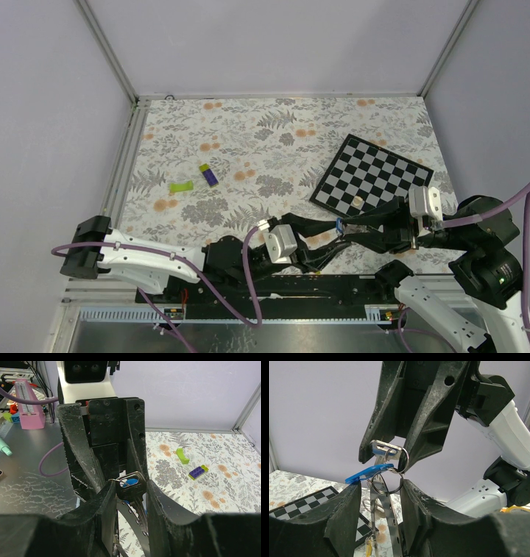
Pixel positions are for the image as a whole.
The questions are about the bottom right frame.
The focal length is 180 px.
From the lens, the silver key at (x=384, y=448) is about 0.120 m away.
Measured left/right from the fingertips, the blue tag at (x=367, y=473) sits 0.008 m left.
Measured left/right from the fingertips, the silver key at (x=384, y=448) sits 0.003 m right.
